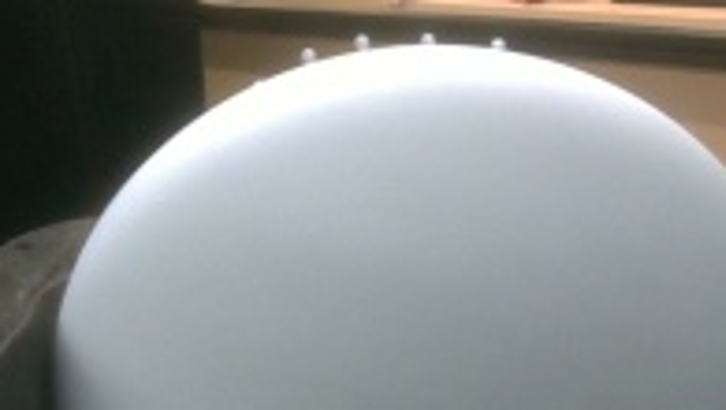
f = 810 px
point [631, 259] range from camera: 76 mm
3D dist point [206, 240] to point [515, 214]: 28 mm
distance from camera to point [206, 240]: 74 mm
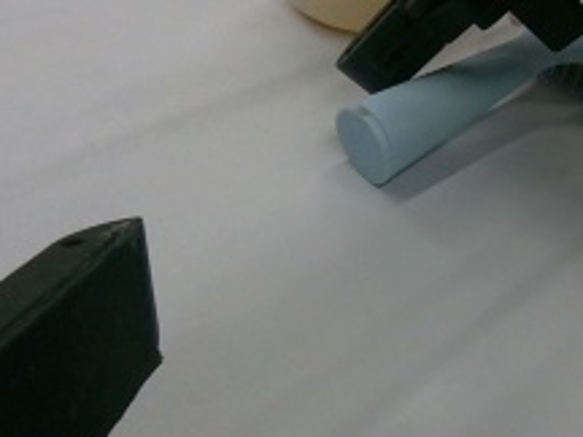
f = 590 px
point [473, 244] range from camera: 195 mm
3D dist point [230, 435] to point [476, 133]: 155 mm
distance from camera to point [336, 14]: 293 mm
